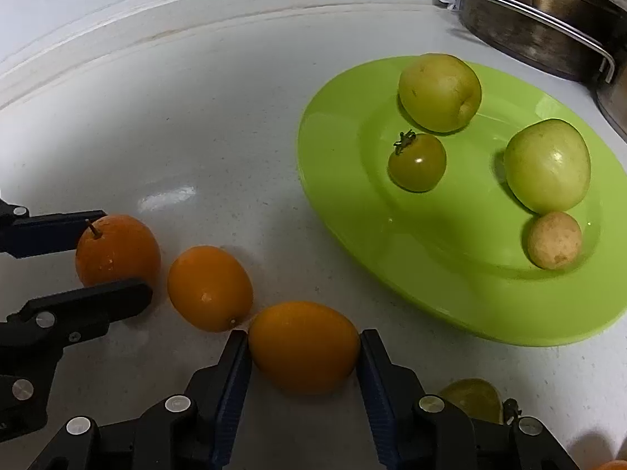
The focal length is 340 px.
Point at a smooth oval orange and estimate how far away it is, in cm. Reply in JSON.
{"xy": [117, 246], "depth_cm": 12.3}
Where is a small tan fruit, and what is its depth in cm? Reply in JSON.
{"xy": [554, 238], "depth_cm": 12.1}
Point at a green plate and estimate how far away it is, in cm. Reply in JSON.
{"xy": [448, 248], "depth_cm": 14.4}
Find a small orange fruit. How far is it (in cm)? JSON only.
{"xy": [210, 289], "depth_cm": 11.8}
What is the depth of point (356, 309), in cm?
13.8
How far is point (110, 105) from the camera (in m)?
0.247
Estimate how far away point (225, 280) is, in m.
0.120
